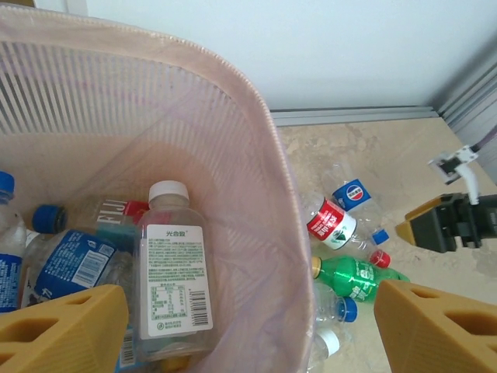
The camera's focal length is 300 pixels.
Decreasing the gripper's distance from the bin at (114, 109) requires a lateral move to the left.
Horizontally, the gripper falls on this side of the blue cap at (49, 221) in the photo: right
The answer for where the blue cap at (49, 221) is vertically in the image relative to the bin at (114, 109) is down.
